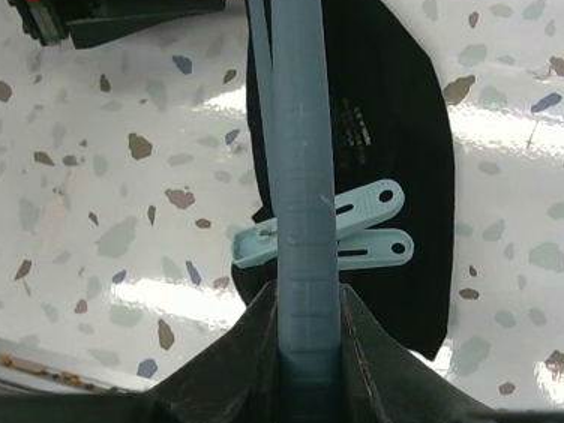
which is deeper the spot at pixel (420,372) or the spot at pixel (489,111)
the spot at pixel (489,111)
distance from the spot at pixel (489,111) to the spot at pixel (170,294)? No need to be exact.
22 cm
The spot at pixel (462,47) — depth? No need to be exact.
32 cm
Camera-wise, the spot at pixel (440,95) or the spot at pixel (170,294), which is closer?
the spot at pixel (440,95)
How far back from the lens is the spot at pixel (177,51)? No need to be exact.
37 cm
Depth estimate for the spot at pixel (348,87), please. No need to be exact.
33 cm
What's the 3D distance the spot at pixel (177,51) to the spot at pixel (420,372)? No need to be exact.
32 cm
